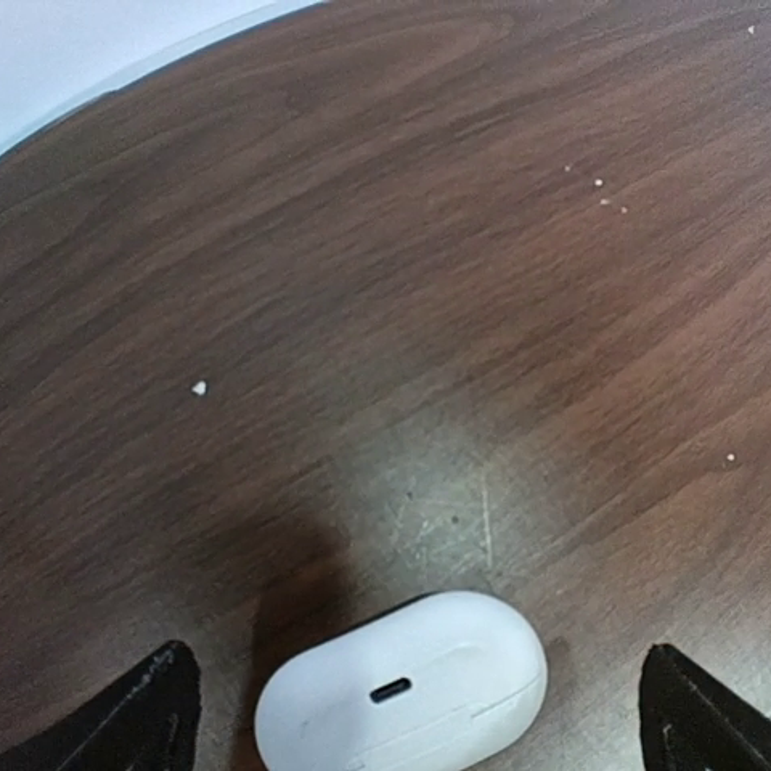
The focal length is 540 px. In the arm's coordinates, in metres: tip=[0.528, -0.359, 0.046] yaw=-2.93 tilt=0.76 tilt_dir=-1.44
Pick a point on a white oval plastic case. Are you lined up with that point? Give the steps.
White oval plastic case: at (434, 686)
Where the gripper would land if it went straight down: (416, 675)
Offset right in the image ≈ 0.004 m
Offset up in the image ≈ -0.002 m
Image right, in the arm's axes = (cos(yaw), sin(yaw)) = (cos(-2.93), sin(-2.93)) = (-0.978, -0.210)
Image up, in the arm's axes = (-sin(yaw), cos(yaw)) = (0.210, -0.978)
Move = offset right × image right + offset up × image up = 0.004 × (-0.978, -0.210) + (-0.002) × (0.210, -0.978) = (-0.004, 0.001) m
New position = tip + move = (0.528, -0.359) + (-0.004, 0.001) = (0.524, -0.358) m
Length of the move = √((-0.004)² + 0.001²) = 0.004 m
Lined up (within 0.02 m)? 0.004 < 0.02, so yes
